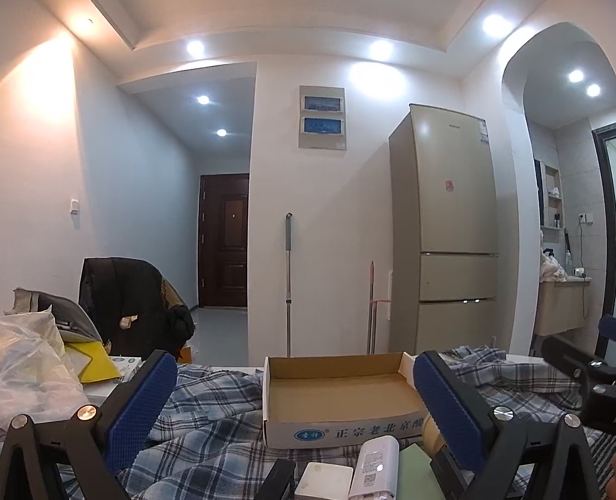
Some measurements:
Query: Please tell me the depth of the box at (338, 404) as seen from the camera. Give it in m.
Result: 0.357 metres
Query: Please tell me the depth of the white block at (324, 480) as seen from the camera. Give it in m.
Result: 0.189 metres
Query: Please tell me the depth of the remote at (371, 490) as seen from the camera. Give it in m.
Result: 0.162 metres
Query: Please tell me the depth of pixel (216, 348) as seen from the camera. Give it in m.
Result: 2.554 metres
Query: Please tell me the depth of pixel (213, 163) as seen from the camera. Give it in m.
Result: 4.402 metres
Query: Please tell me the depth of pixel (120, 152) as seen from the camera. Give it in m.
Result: 2.049 metres
